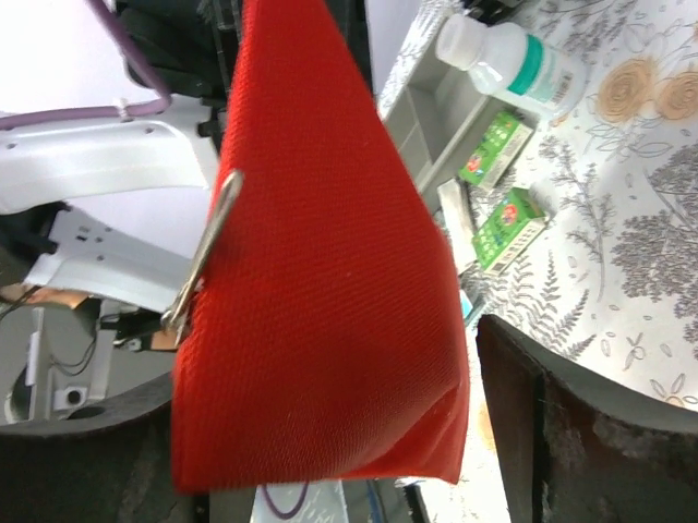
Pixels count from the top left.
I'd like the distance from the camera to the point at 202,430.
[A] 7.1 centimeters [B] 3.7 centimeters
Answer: A
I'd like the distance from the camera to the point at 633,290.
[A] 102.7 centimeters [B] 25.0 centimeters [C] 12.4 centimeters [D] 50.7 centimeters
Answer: B
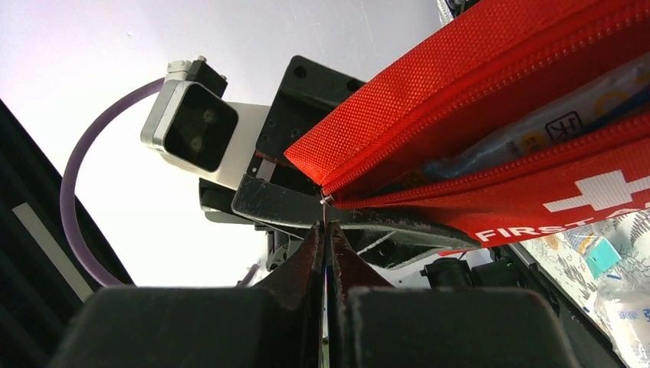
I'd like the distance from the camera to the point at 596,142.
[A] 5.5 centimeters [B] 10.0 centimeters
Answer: B
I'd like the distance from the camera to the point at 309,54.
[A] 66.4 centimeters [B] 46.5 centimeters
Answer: A
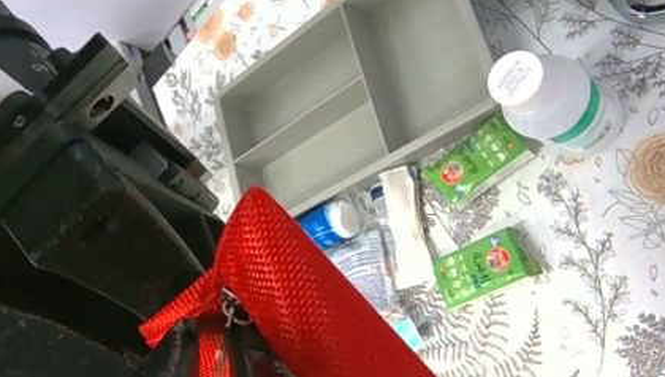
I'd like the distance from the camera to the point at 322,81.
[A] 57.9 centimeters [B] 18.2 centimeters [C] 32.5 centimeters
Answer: A
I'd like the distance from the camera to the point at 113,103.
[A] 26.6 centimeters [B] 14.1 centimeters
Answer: B
